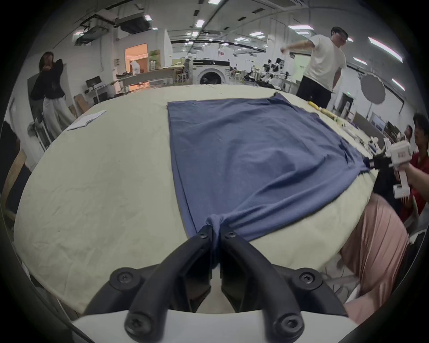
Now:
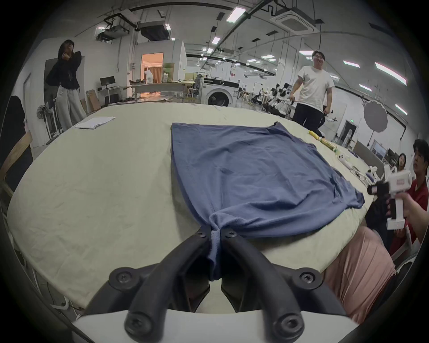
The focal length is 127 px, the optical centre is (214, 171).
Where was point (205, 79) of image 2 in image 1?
[194, 61]
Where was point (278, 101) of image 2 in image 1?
[271, 76]
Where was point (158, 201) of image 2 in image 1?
[163, 180]
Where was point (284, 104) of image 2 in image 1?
[278, 79]
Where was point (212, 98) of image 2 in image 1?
[204, 80]
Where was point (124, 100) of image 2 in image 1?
[113, 97]
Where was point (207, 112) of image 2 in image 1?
[202, 90]
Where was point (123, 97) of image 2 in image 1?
[111, 94]
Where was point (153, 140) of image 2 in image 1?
[149, 121]
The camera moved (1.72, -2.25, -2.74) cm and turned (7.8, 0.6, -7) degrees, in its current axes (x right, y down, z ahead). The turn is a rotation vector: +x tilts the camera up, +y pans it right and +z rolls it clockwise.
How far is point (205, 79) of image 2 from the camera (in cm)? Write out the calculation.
Match in image 1: (194, 61)
Lens distortion: too large to triangulate
Estimated depth: about 160.6 cm
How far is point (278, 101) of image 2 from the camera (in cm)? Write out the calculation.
Match in image 1: (271, 76)
Lens distortion: too large to triangulate
Estimated depth: about 423.4 cm
